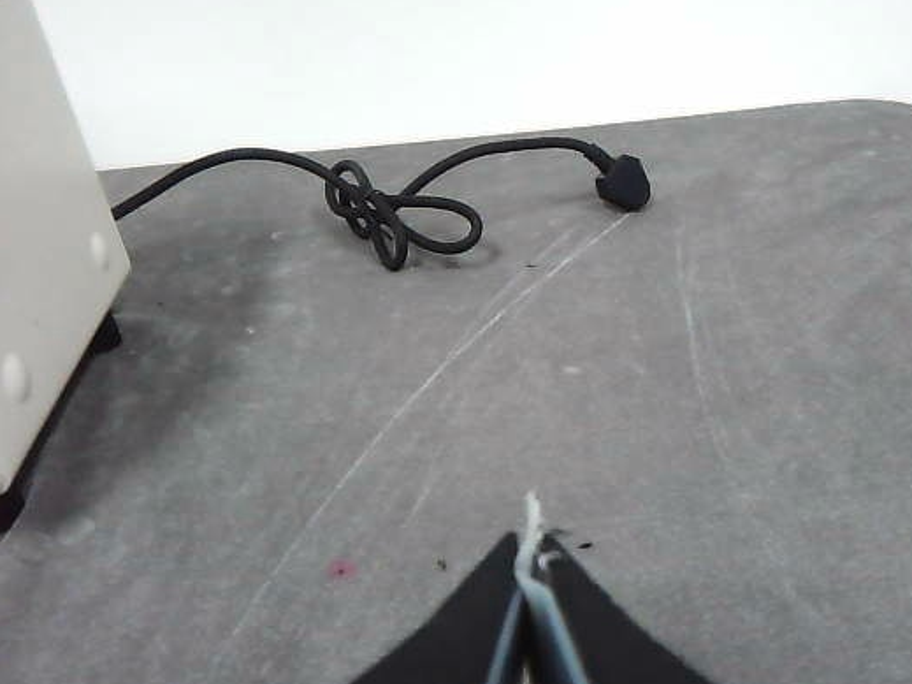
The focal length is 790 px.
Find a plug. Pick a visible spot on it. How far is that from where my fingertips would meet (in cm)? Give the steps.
Where the fingertips would meet: pixel (529, 551), depth ≈ 13.4 cm
Plug: pixel (624, 185), depth ≈ 52.9 cm
Ahead = object depth - fingertip depth = 52.9 - 13.4 = 39.5 cm
Right of the fingertips ≈ 6.3 cm
Down from the fingertips ≈ -16.8 cm
Straight-line distance = sqrt(ahead^2 + right^2 + down^2) = sqrt(39.5^2 + 6.3^2 + (-16.8)^2) = 43.4 cm
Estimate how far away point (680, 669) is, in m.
0.086
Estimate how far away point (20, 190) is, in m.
0.321
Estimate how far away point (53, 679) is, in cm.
25.0
